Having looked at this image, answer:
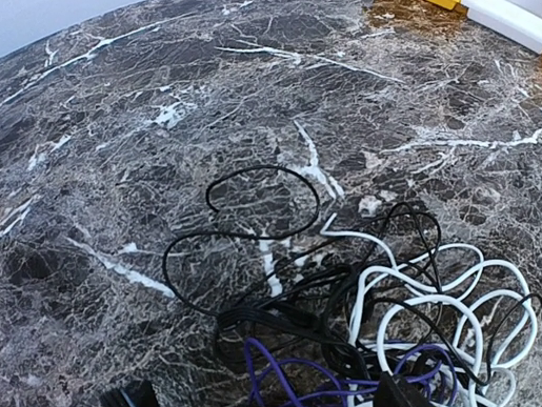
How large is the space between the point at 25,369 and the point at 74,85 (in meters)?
0.252

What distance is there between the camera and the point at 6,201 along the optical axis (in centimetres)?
22.2

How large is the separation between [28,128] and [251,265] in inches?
9.29

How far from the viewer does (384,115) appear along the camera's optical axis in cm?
25.5

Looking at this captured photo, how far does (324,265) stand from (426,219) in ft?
0.234

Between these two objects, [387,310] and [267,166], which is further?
[267,166]

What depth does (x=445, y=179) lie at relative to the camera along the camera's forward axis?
222 millimetres

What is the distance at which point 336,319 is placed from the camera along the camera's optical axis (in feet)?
0.572

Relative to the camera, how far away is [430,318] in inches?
6.77

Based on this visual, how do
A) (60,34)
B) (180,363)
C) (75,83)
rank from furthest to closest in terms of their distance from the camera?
(60,34) → (75,83) → (180,363)

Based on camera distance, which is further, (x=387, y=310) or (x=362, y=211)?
(x=362, y=211)

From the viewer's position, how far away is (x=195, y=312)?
0.178 m

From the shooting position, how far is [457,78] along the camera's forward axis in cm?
28.4

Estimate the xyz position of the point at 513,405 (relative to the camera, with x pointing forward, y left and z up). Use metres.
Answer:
(0.141, -0.129, -0.106)

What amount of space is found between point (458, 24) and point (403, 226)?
0.294 metres

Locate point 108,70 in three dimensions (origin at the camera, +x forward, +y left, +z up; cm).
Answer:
(30.1, 15.1, 12.5)

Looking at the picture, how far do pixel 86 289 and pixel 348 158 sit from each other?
182 mm

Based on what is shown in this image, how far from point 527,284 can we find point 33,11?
0.579 meters

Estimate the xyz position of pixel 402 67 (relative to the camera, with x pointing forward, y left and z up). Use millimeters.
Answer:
(289, -116, 119)

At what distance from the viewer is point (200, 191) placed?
22.0 centimetres

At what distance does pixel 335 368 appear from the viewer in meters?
0.159

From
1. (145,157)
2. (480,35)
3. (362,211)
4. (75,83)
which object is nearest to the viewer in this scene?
(362,211)

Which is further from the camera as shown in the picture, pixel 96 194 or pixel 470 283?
pixel 96 194
